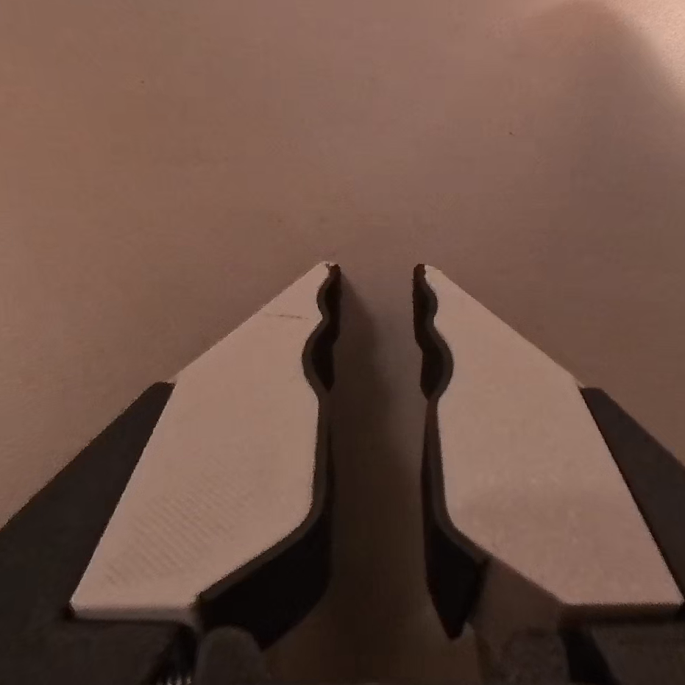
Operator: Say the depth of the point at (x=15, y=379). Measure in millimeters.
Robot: Roughly 133 mm.
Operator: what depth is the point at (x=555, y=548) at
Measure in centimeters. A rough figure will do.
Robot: 7 cm from the camera.
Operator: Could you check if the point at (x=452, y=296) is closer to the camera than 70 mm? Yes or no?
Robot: No.
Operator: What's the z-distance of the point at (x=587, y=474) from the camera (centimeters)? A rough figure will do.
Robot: Roughly 8 cm.
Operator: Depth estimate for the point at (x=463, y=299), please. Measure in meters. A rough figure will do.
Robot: About 0.12 m.
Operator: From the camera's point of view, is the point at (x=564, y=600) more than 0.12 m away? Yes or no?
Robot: No.
